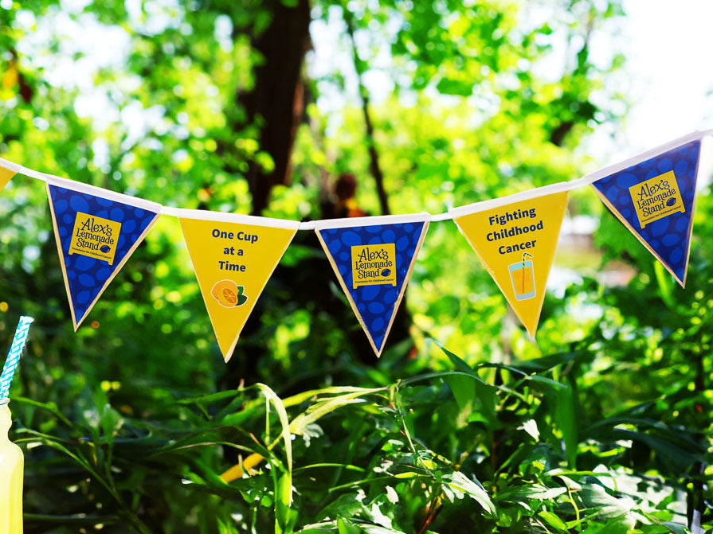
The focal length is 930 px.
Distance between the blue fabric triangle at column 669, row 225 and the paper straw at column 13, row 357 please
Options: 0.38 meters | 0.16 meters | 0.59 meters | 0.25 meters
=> 0.59 meters
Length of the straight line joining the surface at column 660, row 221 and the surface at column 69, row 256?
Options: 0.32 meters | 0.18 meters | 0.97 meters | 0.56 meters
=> 0.56 meters
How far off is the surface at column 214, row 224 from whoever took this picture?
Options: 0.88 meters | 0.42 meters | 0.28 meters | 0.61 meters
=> 0.88 meters
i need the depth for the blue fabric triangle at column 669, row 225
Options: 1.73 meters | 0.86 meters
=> 0.86 meters
